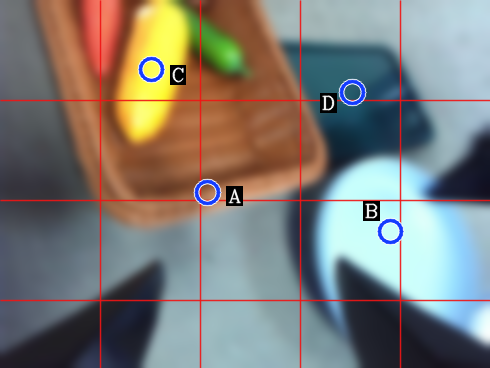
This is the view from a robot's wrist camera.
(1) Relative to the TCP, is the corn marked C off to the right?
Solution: nope
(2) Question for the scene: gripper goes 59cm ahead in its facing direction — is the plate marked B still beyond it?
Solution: nope
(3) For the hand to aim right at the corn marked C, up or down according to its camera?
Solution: up
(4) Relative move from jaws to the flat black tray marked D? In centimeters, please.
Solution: right: 13.4; up: 2.4; forward: 37.0
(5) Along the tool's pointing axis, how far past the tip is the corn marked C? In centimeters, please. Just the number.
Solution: 18.1
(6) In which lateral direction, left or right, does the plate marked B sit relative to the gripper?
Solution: right
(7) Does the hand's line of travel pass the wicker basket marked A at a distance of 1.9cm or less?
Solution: nope
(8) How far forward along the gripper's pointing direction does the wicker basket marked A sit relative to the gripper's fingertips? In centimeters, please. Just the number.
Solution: 12.5
